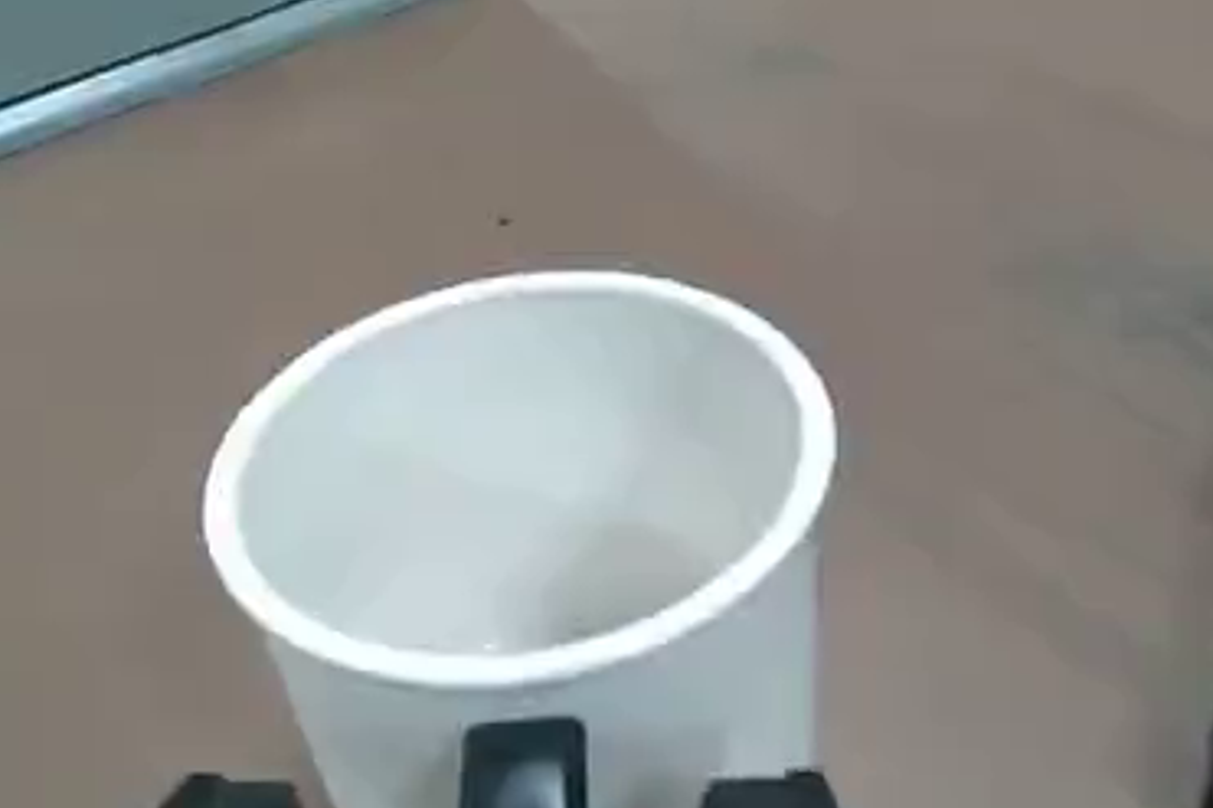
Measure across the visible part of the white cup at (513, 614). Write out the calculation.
Actual size ≈ 7.9 cm
Opposite edges: (237, 599), (812, 631)
Size in the image = √((812 − 237)² + (631 − 599)²) = 576 px
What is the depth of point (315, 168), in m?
0.479
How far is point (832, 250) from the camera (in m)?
0.389
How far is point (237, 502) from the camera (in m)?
0.186
